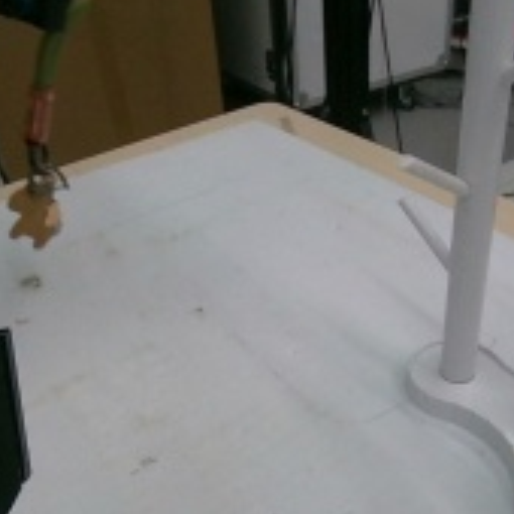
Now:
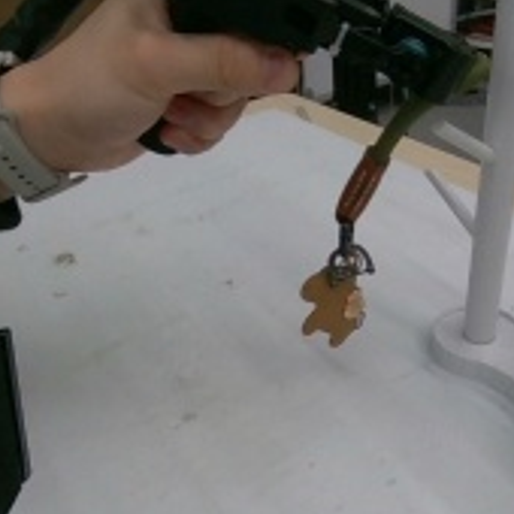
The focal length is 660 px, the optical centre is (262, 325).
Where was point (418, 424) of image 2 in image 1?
[390, 472]
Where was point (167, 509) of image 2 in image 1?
out of view
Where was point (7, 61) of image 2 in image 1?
moved
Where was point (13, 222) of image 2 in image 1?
moved
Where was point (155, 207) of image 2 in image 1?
[128, 226]
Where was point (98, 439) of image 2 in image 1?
[50, 486]
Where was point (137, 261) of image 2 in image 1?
[105, 286]
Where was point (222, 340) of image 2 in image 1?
[188, 374]
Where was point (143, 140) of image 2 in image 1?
moved
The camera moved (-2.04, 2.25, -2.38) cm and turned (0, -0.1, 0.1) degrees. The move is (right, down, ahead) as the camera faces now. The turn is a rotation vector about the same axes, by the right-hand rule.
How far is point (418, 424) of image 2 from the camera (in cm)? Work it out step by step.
Same point in image 1: (390, 472)
Lens distortion: small
Corrected for the turn = (390, 472) rotated by (0, 0.1, -0.1) degrees = (391, 472)
Shift in y = 472 - 424 = 48 px
Pixels from centre = 472 - 325 = 147 px
Depth = (focal length * move down - pixels from centre * move ahead) / shift = (660 * 2.25 - 147 * (-2.38)) / 48 = (1485 - (-349.86)) / 48 = 1834.86 / 48 = 38.2 cm
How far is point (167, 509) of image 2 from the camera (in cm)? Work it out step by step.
Same point in image 1: out of view, so can't triangulate
Estimated depth ≈ 34.7 cm
